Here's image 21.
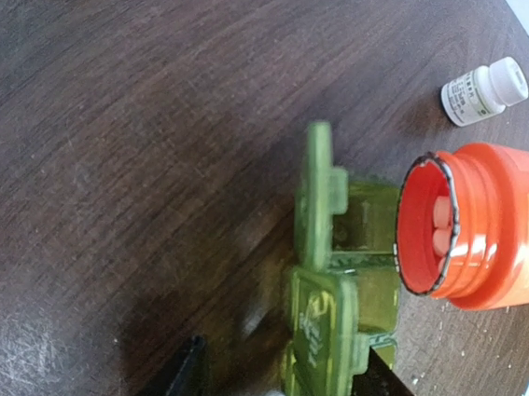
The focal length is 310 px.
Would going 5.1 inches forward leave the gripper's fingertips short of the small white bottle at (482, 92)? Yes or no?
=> no
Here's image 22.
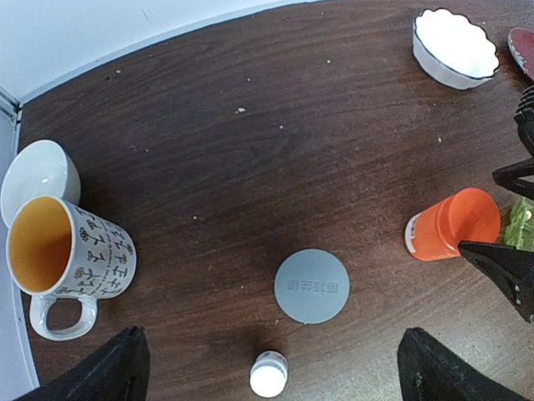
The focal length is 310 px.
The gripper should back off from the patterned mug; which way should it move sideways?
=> right
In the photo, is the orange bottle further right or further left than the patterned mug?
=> right
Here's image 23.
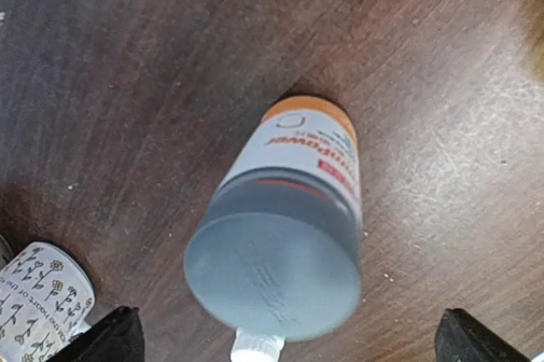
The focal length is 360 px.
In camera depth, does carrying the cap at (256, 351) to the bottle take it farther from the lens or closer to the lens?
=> closer
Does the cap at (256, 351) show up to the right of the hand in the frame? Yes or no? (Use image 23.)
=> no
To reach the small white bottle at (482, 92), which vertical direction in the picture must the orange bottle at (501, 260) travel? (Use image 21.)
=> up
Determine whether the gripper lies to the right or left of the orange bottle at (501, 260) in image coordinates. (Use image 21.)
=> left
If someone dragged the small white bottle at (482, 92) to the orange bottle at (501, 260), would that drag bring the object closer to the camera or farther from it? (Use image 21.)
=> closer
